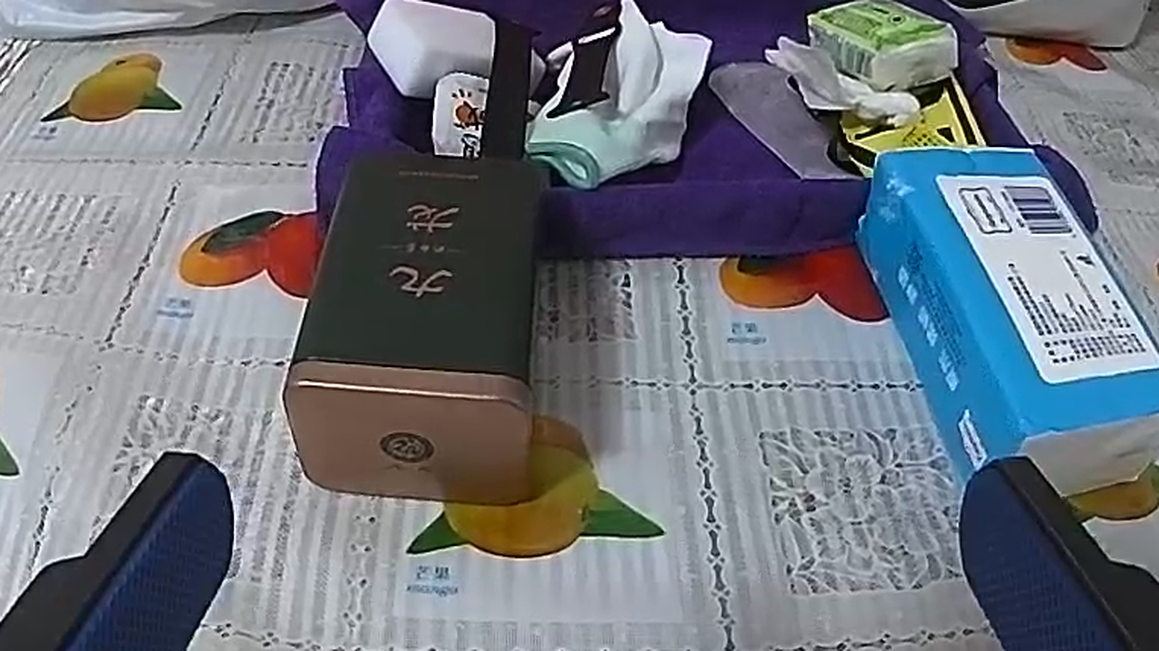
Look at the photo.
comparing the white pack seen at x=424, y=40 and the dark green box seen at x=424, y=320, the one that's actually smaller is the white pack.
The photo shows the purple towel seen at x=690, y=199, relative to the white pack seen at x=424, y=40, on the right.
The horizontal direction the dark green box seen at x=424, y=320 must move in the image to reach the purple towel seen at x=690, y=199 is right.
